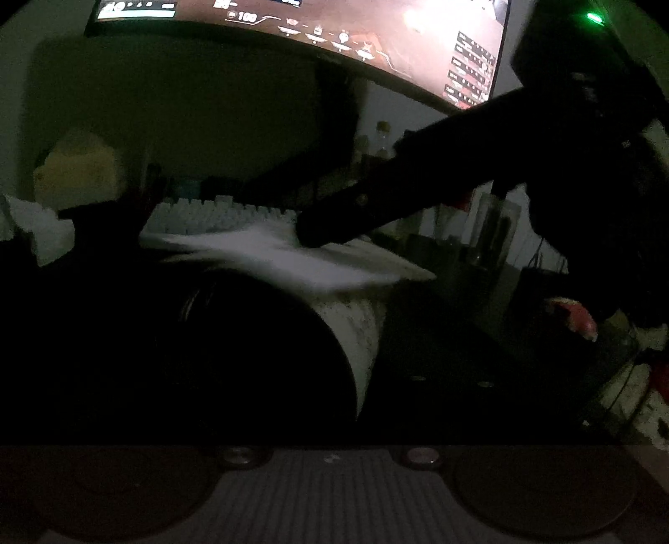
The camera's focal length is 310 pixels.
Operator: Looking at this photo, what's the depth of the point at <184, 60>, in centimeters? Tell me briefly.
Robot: Its depth is about 41.8 cm.
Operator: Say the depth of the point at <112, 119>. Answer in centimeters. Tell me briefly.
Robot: Depth: 41.9 cm.
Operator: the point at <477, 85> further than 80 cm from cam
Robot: no
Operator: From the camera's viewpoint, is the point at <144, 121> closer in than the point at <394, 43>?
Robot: no
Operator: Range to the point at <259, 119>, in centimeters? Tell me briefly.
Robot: Close to 52.8 cm.
